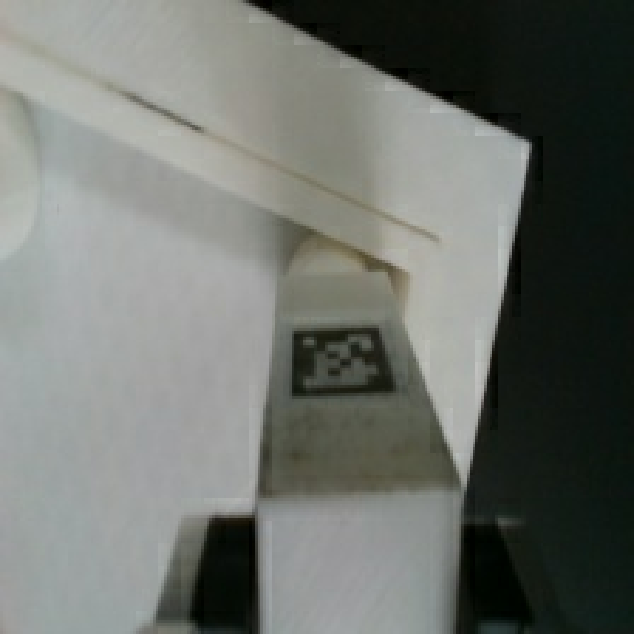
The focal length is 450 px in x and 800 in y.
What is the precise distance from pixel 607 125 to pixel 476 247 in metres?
0.061

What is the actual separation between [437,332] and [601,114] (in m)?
0.074

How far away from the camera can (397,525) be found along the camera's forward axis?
0.065 m

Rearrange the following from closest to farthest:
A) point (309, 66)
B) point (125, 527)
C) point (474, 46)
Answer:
point (309, 66), point (474, 46), point (125, 527)

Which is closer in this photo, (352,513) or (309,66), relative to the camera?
(352,513)

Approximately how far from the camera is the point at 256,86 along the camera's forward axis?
0.394ft

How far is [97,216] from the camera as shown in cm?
14.9

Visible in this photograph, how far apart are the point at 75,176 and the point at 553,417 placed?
17.3cm

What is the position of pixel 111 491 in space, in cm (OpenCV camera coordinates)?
(-7.6, 3.7, 16.3)

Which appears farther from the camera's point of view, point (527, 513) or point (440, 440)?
point (527, 513)

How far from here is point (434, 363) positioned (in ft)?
0.435

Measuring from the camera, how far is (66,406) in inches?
6.25

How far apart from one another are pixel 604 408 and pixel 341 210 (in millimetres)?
111

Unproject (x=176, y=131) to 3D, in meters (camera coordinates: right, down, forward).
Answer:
(-0.039, -0.028, 0.122)

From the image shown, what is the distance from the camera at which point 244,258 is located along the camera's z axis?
0.499ft

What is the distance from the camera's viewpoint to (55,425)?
160mm

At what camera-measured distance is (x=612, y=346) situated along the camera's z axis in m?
0.161

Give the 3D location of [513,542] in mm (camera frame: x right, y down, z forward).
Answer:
(34, 23, 79)

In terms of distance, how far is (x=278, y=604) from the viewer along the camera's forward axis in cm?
6.6

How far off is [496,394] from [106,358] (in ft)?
0.456

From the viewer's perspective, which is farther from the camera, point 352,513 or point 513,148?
point 513,148

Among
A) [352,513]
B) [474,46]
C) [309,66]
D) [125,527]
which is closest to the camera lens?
[352,513]

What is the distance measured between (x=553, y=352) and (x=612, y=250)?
0.028 meters
